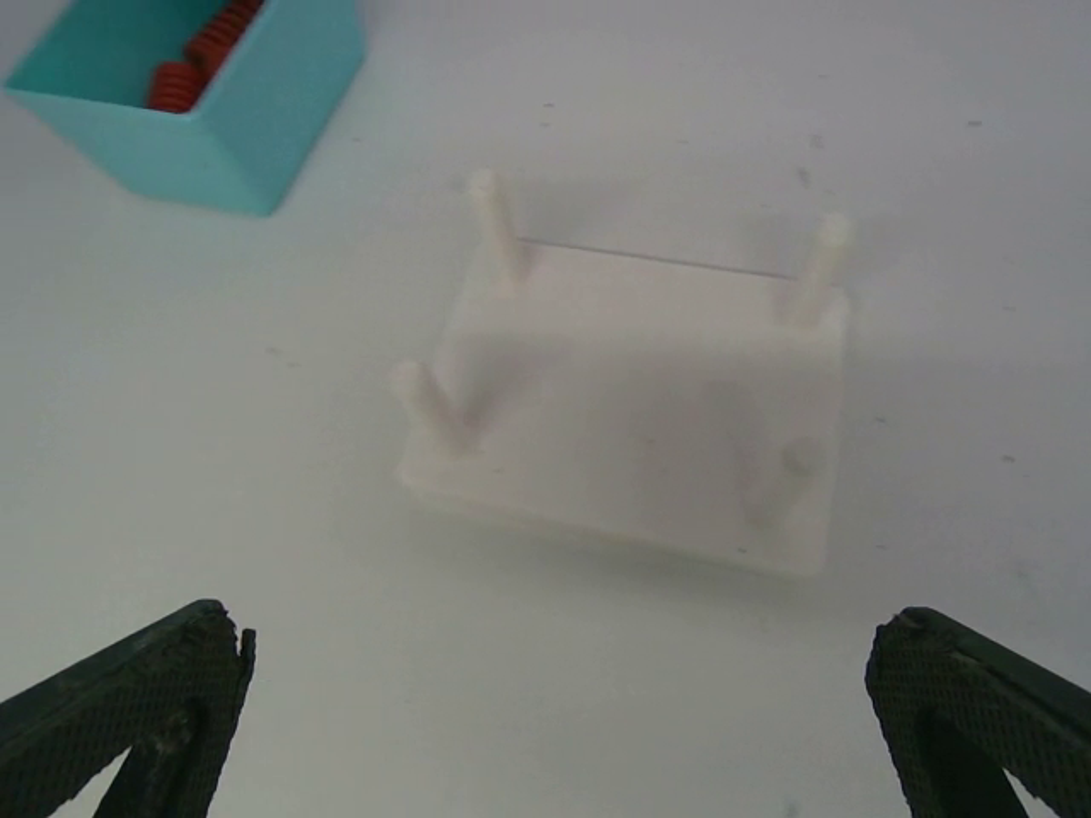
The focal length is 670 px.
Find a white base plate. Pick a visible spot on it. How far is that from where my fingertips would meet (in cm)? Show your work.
Where the fingertips would meet: at (551, 640), depth ≈ 9.6 cm
White base plate: at (623, 391), depth ≈ 27.5 cm
Forward = object depth - fingertip depth = 27.5 - 9.6 = 17.9 cm
Right of the fingertips ≈ 3.0 cm
Down from the fingertips ≈ -4.1 cm
Straight-line distance = sqrt(forward^2 + right^2 + down^2) = sqrt(17.9^2 + 3.0^2 + (-4.1)^2) = 18.6 cm
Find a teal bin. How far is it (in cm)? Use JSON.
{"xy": [232, 154], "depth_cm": 30.8}
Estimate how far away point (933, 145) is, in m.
0.322
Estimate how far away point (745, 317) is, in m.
0.285
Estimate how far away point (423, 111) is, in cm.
37.1
